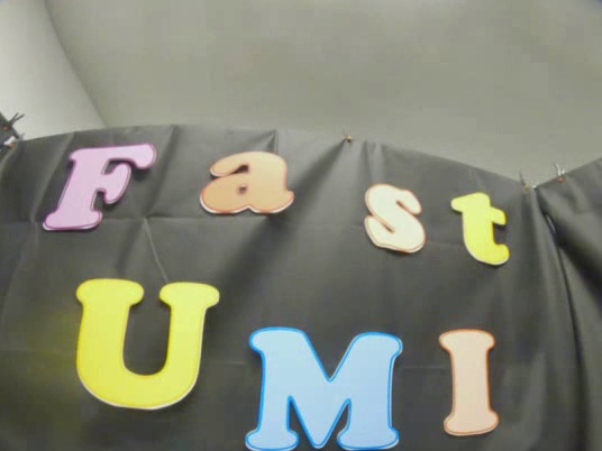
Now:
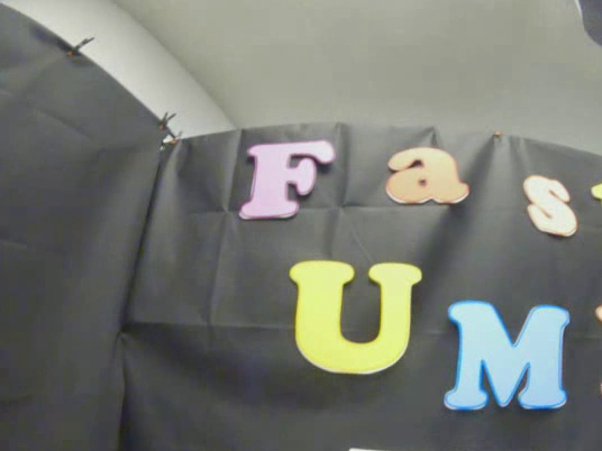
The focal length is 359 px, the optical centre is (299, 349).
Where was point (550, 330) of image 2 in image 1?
[377, 361]
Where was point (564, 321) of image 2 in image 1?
[395, 350]
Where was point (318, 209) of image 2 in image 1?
[123, 219]
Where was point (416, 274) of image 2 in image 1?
[213, 295]
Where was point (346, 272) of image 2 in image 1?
[135, 291]
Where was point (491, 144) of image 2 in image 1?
[338, 149]
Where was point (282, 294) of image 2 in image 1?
[67, 315]
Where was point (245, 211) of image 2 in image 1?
[48, 221]
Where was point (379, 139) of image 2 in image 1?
[210, 143]
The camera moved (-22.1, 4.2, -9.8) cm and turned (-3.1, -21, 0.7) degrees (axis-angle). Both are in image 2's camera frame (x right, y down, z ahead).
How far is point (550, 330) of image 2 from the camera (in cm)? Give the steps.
In image 1: (377, 361)
Lens distortion: too large to triangulate
Depth: about 83.7 cm
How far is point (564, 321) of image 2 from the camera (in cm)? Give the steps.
In image 1: (395, 350)
Lens distortion: too large to triangulate
Depth: about 82.6 cm
